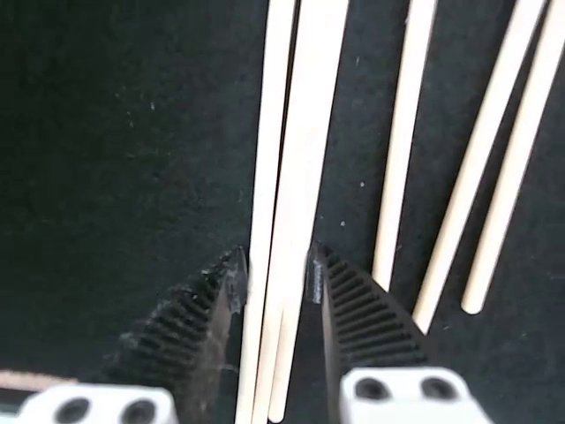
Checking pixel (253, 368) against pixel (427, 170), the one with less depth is pixel (427, 170).
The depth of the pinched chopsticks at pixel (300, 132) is 114 mm.
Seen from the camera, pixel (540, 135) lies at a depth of 119 mm.
